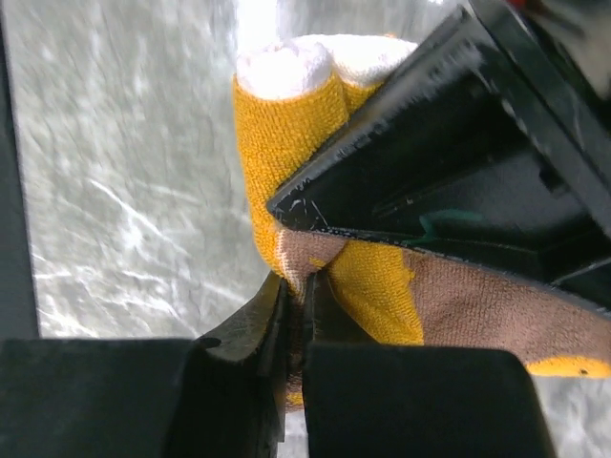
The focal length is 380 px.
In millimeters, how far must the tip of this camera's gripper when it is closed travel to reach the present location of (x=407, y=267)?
42

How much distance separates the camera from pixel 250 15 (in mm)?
135

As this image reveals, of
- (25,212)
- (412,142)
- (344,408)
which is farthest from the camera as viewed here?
(25,212)

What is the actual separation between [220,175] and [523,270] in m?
0.113

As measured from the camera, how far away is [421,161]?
0.288 feet

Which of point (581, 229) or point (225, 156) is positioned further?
point (225, 156)

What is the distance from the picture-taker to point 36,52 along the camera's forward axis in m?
0.145

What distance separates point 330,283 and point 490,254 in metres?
0.052

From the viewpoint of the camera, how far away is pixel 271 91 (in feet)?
0.334

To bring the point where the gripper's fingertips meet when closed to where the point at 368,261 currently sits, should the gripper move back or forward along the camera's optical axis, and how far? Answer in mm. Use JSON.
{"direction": "back", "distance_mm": 20}

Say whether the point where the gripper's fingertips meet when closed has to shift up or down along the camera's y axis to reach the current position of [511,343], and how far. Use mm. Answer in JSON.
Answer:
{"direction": "down", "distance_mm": 31}

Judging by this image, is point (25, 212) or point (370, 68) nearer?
point (370, 68)

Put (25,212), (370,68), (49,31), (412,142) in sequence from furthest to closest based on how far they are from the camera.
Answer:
(25,212) > (49,31) > (370,68) > (412,142)

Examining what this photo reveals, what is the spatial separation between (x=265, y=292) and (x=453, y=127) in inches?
2.68

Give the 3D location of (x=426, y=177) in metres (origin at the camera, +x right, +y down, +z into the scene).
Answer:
(0.027, -0.012, 0.091)

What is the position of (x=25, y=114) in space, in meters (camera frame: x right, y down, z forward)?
(-0.118, -0.046, 0.152)

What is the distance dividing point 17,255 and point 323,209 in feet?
0.499

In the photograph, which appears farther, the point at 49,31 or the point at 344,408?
the point at 49,31

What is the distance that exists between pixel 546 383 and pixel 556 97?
0.516ft

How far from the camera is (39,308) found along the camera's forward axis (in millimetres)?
178

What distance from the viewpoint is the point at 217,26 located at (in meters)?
0.137

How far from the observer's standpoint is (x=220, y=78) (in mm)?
142

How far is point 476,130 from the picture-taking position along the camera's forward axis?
0.078m

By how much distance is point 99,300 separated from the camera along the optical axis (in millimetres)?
174

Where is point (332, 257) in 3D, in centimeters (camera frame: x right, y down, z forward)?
(0.7, 1.0, 13.0)

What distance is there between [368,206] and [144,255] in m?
0.111

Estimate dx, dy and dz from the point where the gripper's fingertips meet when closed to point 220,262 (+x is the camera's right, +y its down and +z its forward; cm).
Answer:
(-3.5, -0.3, 1.5)
